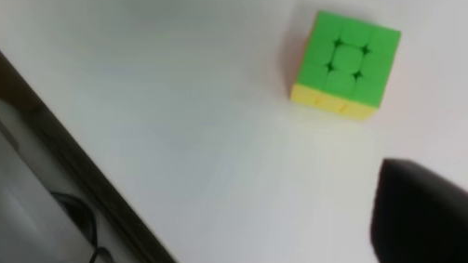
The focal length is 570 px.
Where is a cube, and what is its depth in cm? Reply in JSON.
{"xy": [347, 63], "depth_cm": 35.9}
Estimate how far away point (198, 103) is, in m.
0.42
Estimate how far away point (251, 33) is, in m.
0.43
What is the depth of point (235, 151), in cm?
41.0
